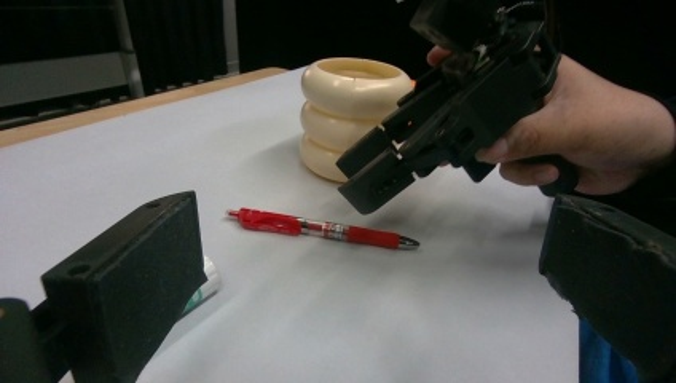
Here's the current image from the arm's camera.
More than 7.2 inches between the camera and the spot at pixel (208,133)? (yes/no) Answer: Yes
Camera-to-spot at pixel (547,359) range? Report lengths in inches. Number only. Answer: 7.6
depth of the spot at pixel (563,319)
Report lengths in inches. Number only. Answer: 8.6
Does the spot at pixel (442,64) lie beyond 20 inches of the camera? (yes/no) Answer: No
